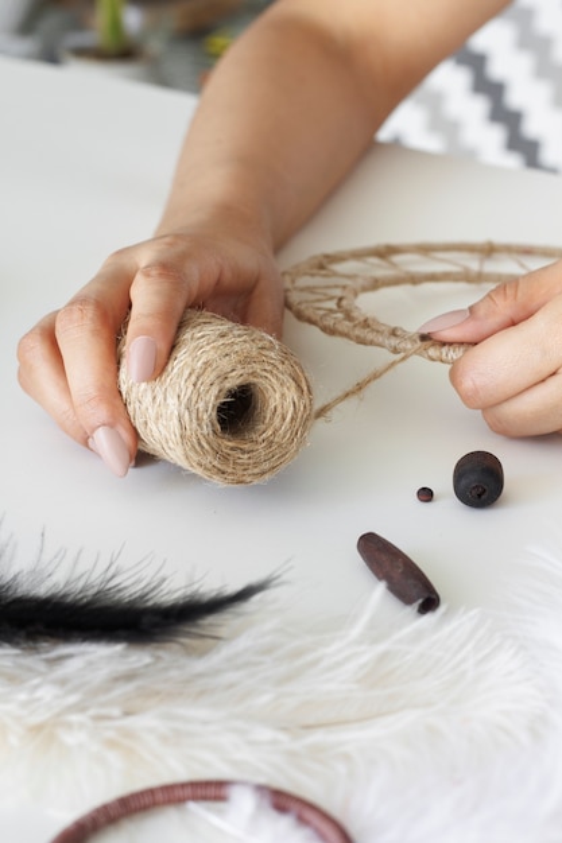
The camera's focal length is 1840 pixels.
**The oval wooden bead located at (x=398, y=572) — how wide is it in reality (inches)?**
0.4 in.

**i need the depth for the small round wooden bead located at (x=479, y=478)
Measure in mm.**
636 mm.

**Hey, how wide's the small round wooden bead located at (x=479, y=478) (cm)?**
1.7 cm.

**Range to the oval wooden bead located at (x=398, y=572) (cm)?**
59.4 cm.

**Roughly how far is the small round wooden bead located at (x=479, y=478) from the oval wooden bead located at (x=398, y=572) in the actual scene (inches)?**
2.4 in.

